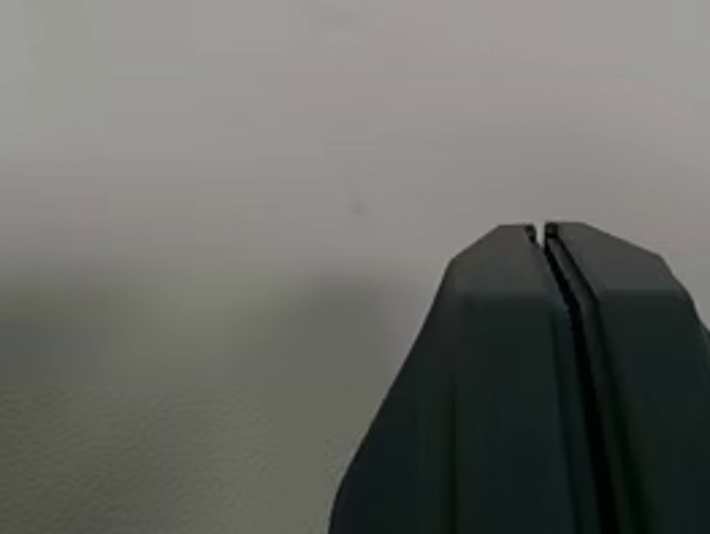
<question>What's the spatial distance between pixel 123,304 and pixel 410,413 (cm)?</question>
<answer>About 7.3 cm.</answer>
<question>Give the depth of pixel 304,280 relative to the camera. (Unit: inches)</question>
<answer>Maybe 5.8 in.</answer>
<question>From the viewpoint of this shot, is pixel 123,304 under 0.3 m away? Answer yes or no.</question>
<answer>yes</answer>
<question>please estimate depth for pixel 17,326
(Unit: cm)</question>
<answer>Its depth is about 12.9 cm.</answer>
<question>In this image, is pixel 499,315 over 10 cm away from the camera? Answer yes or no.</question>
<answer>no</answer>
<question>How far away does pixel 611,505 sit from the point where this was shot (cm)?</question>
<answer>Estimated at 6.2 cm.</answer>
